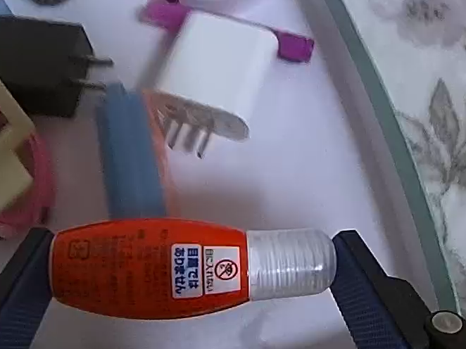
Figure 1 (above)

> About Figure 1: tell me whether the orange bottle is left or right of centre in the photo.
left
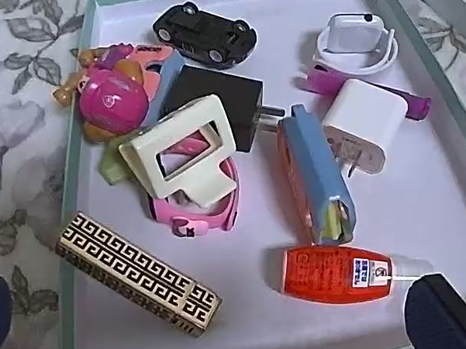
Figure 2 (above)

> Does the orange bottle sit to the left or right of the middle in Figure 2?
right
